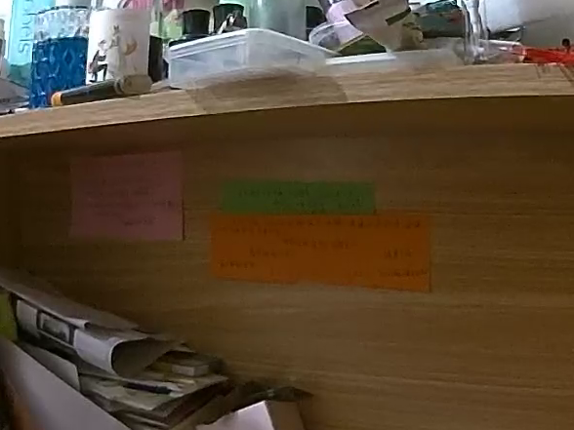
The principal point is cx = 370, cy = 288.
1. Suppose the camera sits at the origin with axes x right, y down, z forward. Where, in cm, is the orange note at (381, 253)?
(1.9, -2.4, 51.6)
